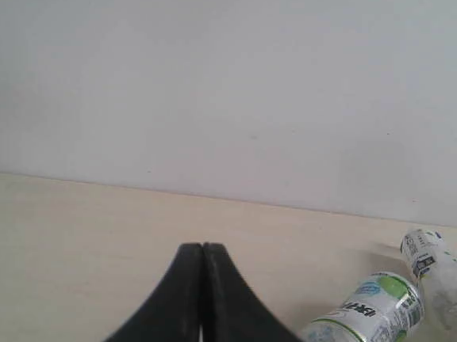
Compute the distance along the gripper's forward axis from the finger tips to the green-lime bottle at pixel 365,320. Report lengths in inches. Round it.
8 inches.
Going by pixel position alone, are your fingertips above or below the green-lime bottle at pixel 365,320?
Above.
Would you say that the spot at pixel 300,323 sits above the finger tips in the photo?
No.
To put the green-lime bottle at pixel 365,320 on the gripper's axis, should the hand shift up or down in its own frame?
Down.
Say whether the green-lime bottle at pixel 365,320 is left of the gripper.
No.
